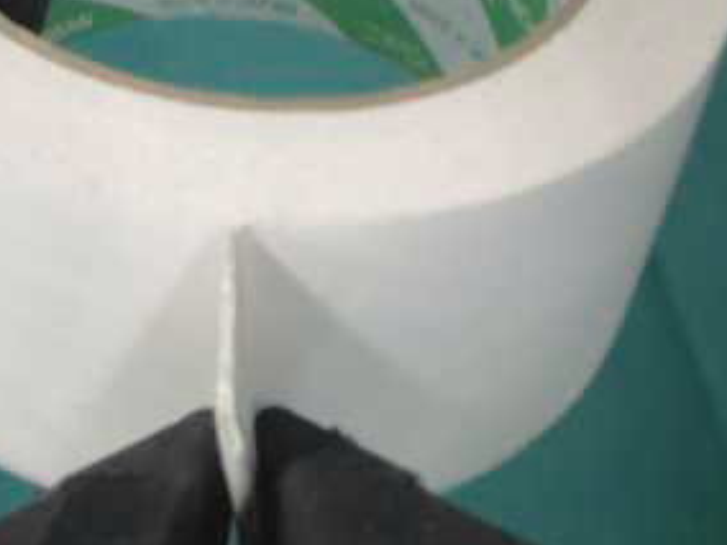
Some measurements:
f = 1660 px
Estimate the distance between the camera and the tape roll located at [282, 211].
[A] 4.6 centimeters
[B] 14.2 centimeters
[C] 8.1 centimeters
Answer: B
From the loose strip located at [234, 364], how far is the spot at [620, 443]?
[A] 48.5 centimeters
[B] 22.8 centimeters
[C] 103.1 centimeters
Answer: B
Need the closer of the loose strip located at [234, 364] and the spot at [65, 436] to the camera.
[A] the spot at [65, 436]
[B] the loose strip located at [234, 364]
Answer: B
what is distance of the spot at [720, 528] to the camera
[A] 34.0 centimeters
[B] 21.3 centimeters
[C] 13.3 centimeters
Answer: A
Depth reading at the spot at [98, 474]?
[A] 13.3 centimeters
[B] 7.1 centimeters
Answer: A
